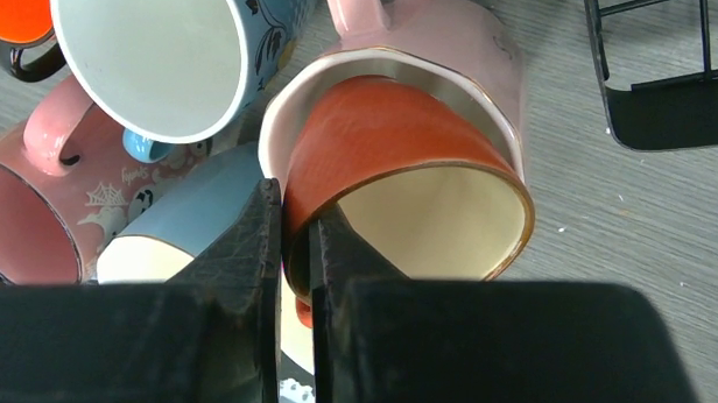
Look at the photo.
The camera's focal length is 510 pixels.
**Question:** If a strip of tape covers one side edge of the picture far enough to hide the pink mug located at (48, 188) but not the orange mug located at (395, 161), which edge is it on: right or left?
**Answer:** Left

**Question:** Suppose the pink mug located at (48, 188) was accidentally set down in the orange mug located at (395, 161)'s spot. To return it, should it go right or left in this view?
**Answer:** Left

